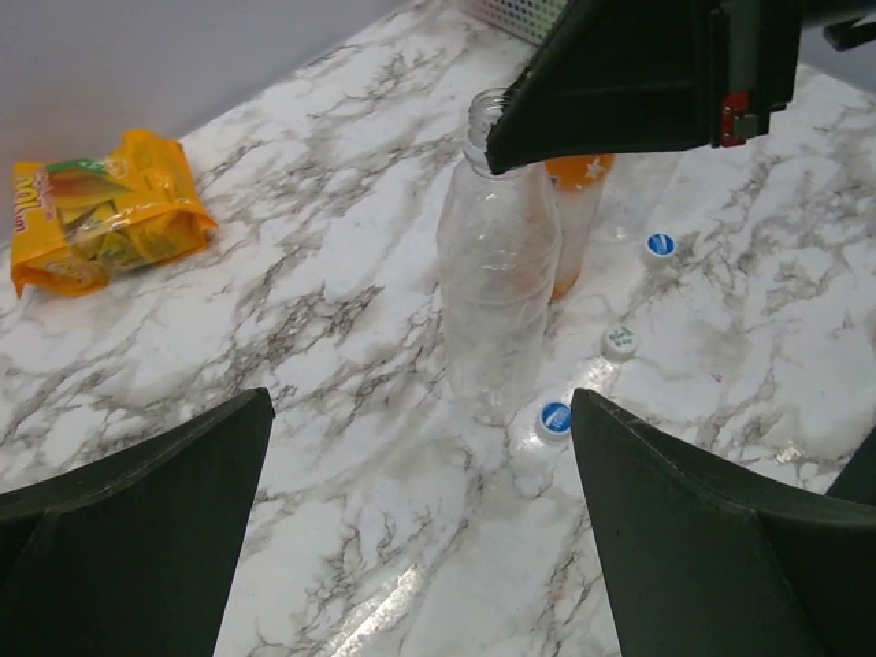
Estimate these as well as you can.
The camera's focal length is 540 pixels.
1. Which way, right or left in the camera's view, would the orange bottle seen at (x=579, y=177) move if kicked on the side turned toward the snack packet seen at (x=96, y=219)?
right
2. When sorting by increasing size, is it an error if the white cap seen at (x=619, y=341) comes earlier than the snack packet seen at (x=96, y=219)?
no
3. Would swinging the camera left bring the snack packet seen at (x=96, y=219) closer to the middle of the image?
yes
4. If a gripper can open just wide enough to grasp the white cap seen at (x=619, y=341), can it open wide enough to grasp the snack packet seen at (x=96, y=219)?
no
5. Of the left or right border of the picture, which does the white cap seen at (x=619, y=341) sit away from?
left
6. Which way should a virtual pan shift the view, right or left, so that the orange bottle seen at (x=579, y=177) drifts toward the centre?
right
